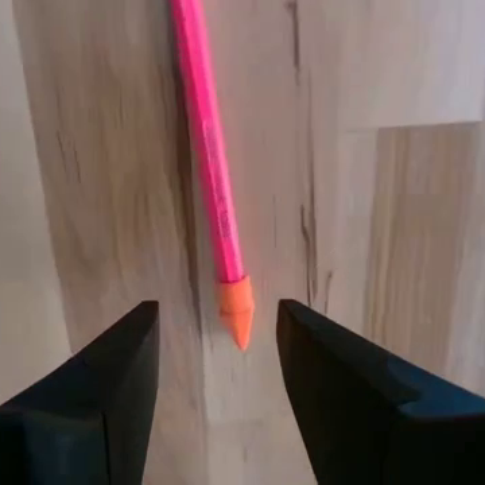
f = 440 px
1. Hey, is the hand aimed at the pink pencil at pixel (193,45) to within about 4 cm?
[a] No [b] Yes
a
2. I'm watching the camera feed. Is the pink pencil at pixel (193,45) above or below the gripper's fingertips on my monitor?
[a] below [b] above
b
